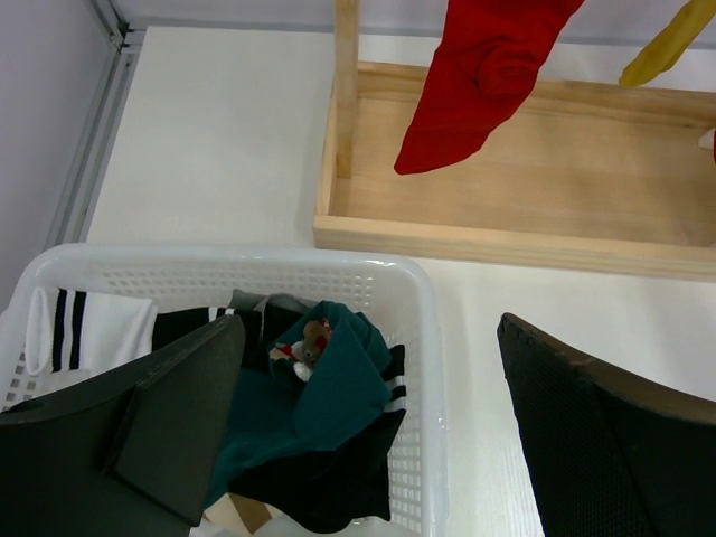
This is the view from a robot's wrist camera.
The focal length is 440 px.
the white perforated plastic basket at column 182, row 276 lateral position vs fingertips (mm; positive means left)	+165
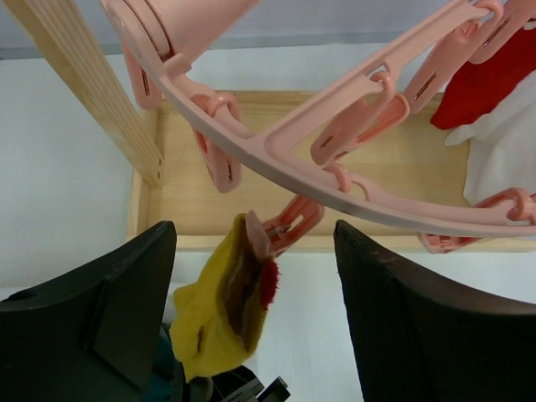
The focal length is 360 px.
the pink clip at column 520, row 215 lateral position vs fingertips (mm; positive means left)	-97
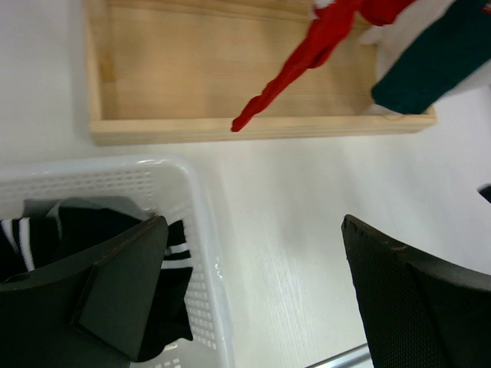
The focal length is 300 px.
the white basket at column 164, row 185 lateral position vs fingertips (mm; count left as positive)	+103
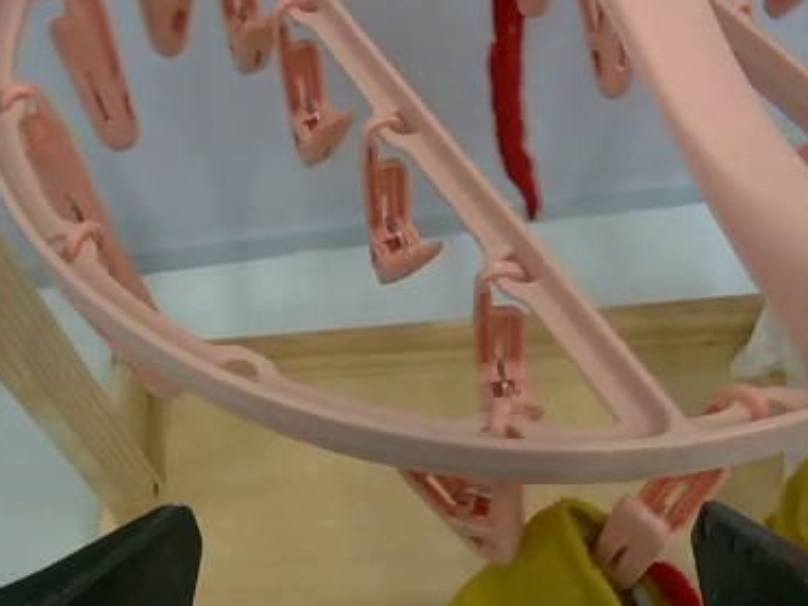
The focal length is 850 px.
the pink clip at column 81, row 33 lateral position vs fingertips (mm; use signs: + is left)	+121
